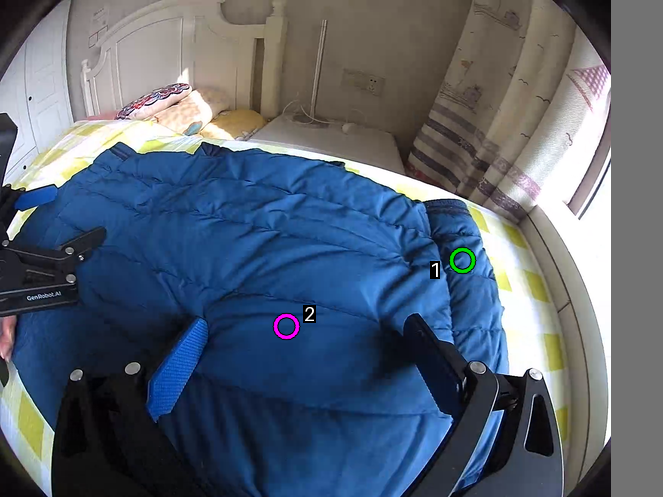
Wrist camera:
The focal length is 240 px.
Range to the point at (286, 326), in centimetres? 11.3cm or so.
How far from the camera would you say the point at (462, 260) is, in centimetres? Close to 15.0cm.
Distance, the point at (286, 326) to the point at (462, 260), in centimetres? approx 13.7cm
